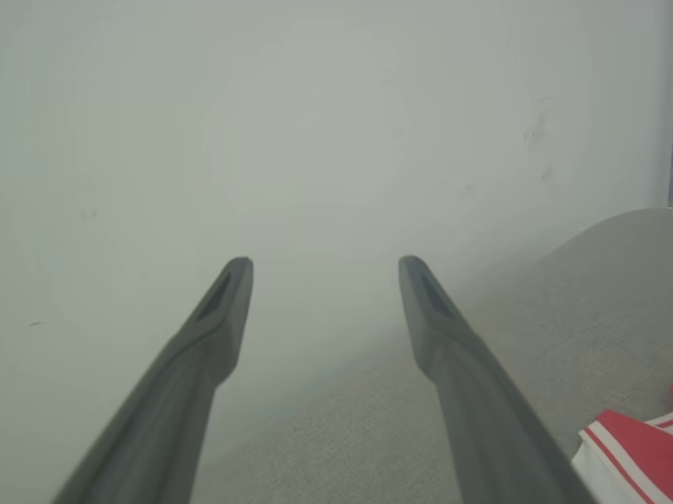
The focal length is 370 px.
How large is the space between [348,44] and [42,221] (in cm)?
43.1

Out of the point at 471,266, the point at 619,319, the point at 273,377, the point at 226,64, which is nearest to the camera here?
the point at 619,319

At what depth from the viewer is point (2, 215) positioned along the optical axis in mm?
375

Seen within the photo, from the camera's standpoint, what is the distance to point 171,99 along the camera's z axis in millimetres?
418

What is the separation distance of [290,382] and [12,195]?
1.406ft

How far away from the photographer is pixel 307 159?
19.86 inches

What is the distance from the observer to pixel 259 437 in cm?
38.5

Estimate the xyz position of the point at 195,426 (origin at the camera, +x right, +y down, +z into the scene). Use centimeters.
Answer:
(-2.7, 3.3, 7.0)

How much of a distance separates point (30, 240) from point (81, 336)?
0.125 m

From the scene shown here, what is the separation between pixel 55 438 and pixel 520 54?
0.905m

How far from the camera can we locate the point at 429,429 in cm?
32.6

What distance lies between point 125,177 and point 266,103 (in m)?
0.190

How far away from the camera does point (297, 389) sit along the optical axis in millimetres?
592

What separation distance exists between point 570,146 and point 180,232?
2.484 ft

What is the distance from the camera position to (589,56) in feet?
2.314

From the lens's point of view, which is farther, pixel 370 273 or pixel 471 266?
pixel 471 266

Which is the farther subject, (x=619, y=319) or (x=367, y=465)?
(x=619, y=319)

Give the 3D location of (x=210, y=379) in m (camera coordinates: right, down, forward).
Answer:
(-0.027, 0.027, 0.079)

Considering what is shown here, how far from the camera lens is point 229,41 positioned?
0.428m

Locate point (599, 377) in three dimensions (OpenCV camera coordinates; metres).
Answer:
(0.231, 0.111, 0.319)

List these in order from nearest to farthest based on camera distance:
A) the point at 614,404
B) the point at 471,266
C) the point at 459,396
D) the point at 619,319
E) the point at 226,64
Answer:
the point at 459,396, the point at 614,404, the point at 619,319, the point at 226,64, the point at 471,266

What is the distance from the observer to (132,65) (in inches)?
15.49

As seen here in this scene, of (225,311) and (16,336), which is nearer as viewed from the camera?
(225,311)
